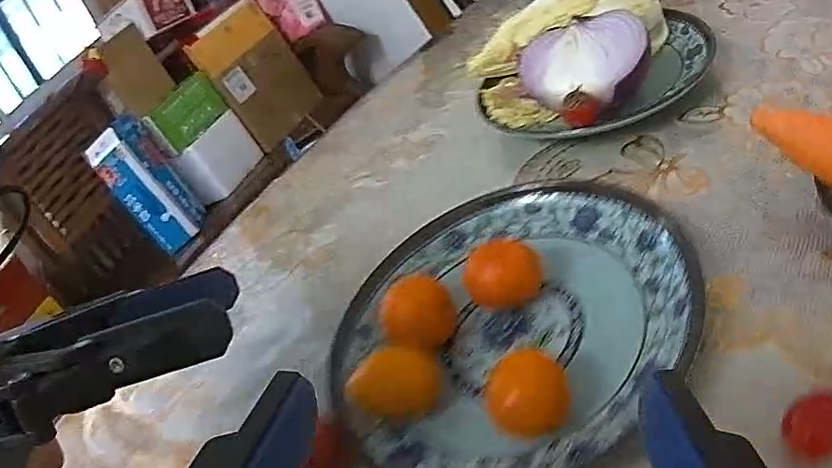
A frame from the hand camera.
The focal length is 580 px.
Real-world size check: the blue-and-white patterned porcelain plate at x=617, y=308 or the cherry tomato at x=814, y=426, which is smaller?
Answer: cherry tomato
Which direction in the image, down or up, should the cherry tomato at x=814, y=426 be moved toward the blue-and-white patterned porcelain plate at x=617, y=308?
Answer: up
The blue-and-white patterned porcelain plate at x=617, y=308: which way does the cherry tomato at x=814, y=426 have to move to get there, right or left?
Answer: left
Should the blue plate at x=684, y=58 go down or up in the frame in order to reach the blue-and-white patterned porcelain plate at x=617, y=308?
Answer: down
Does the blue plate at x=684, y=58 lie closer to the camera than the blue-and-white patterned porcelain plate at x=617, y=308, or farther from it?
Answer: farther
The cherry tomato at x=814, y=426 is the goal; which way does the blue-and-white patterned porcelain plate at x=617, y=308 move relative to the camera: farther or closer?
Answer: closer
Which horizontal direction must the blue plate at x=684, y=58 itself travel to be centred in the picture?
Answer: left
